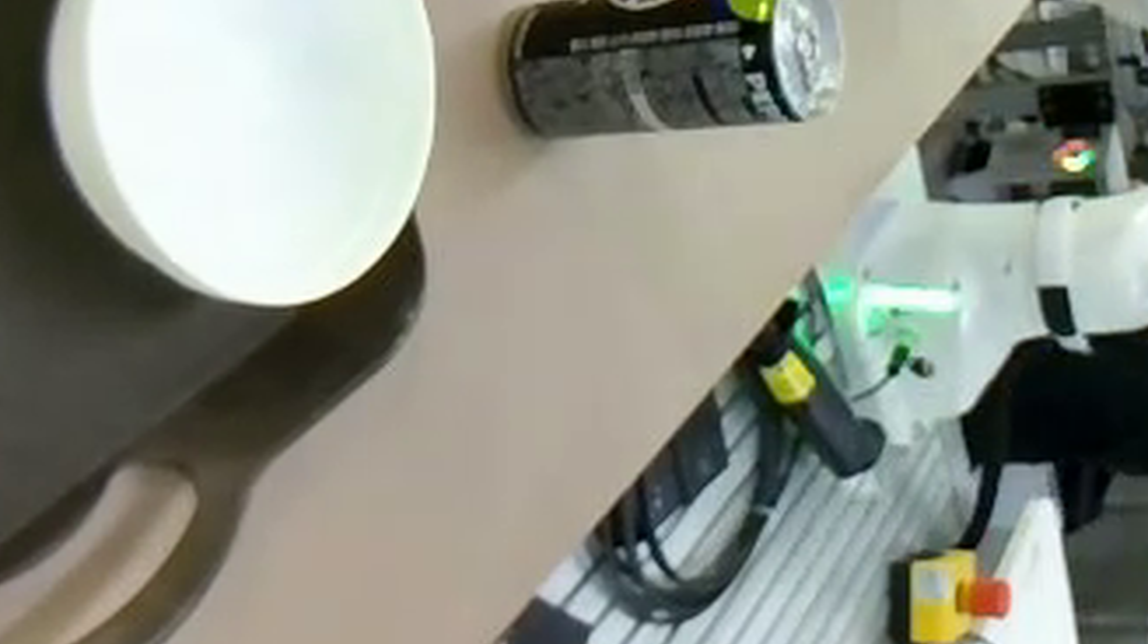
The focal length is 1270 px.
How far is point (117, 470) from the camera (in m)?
0.318
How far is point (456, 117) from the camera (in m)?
0.441
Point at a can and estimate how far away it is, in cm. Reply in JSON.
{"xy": [677, 57], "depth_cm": 41.3}
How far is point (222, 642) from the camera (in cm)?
35.2
